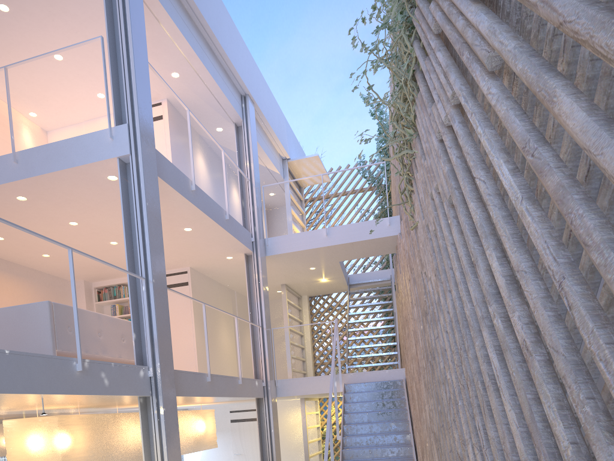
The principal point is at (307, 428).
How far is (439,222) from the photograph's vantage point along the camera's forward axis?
1.69m

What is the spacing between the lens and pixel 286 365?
6487mm

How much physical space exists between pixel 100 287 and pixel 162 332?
2821mm

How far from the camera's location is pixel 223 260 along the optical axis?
4.68 meters

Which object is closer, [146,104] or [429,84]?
[429,84]

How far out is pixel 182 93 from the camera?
13.2 feet

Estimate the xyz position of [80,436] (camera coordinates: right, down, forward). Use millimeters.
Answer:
(-1535, 51, 3346)

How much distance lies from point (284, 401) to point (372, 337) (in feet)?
5.67

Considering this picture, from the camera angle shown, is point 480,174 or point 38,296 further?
point 38,296

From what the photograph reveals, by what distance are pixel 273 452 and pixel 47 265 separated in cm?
265

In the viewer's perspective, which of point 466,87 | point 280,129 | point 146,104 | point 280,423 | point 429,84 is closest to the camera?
point 466,87

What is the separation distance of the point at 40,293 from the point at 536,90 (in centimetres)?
490

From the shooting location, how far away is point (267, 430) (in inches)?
180

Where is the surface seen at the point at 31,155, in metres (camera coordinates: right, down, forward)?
(-1.60, -1.59, 2.87)

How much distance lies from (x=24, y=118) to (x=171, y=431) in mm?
3368

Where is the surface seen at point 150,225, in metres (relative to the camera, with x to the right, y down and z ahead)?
(-0.87, -1.13, 2.73)

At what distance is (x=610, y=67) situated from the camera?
0.57 meters

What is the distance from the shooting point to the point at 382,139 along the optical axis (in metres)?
5.80

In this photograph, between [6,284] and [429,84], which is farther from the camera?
[6,284]

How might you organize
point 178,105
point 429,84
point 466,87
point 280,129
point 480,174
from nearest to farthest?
1. point 480,174
2. point 466,87
3. point 429,84
4. point 178,105
5. point 280,129

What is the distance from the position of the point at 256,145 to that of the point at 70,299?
2.35m

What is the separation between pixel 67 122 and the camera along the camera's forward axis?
4.30m

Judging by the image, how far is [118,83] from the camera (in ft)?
9.12
